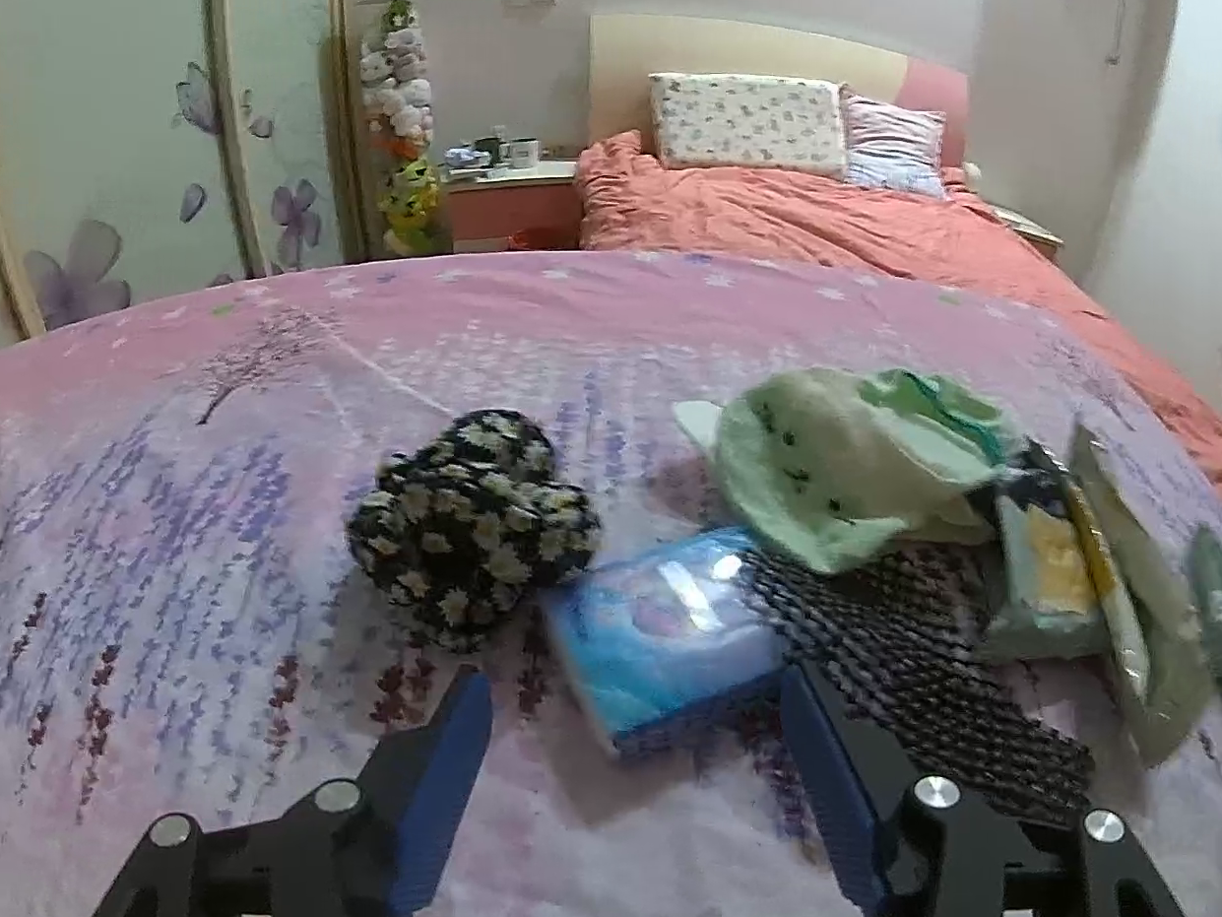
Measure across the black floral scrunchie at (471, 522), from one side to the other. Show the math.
True size ≈ 4.9 cm
Opposite edges: (418, 452), (521, 595)
Size in pixels = sqrt((521 - 418)^2 + (595 - 452)^2) = 176 px
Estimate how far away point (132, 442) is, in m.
0.241
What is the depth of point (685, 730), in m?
0.152
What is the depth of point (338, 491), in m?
0.221
